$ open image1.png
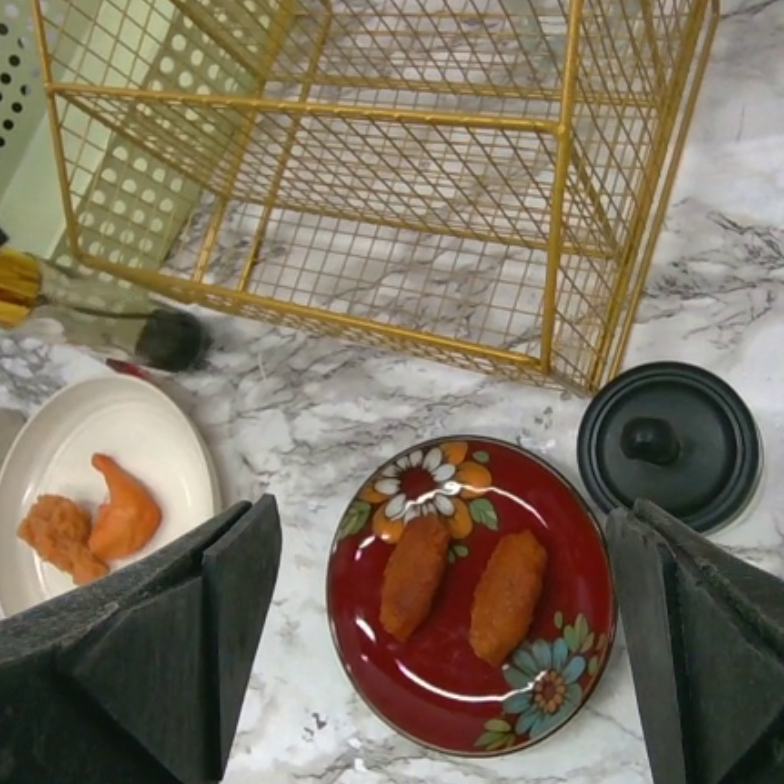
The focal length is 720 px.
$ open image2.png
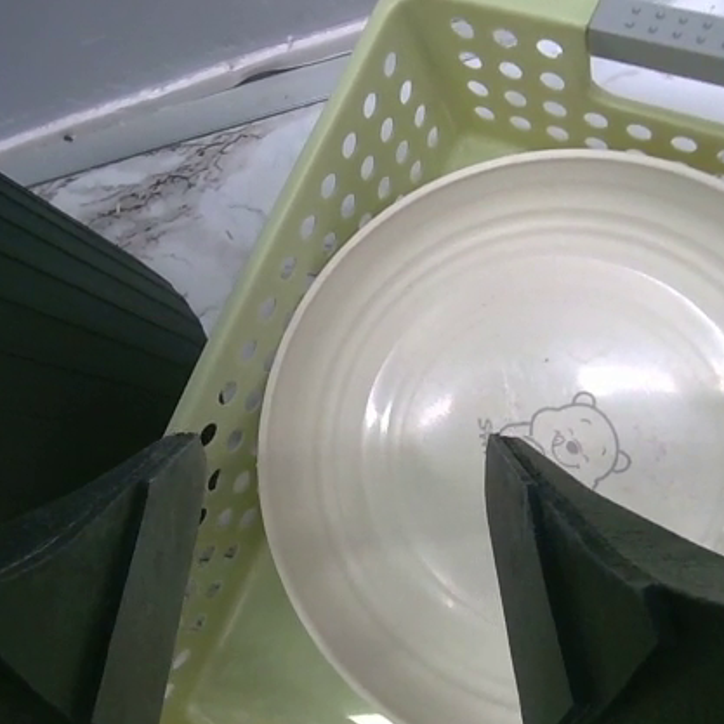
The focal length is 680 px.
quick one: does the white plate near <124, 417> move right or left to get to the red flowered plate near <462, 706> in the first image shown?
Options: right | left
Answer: right
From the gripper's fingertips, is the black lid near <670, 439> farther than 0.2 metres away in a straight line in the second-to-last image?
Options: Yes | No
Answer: No
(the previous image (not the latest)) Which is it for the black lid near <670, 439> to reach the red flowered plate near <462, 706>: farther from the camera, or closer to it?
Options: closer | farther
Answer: farther
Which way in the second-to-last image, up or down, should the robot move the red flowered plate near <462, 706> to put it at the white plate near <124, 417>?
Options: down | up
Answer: up
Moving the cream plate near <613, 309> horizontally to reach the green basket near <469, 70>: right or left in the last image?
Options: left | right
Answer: left
